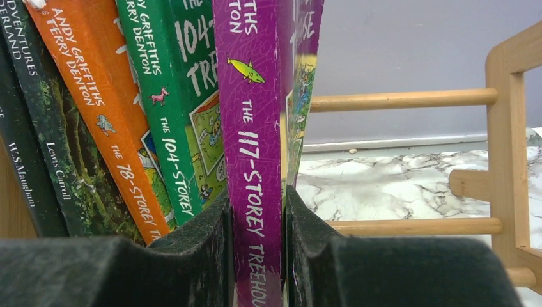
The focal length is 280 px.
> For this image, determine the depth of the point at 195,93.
130 mm
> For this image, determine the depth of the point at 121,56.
119 mm
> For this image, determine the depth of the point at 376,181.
345 mm
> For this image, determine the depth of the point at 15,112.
113 mm
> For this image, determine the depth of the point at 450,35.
305 mm
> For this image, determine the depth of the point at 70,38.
107 mm
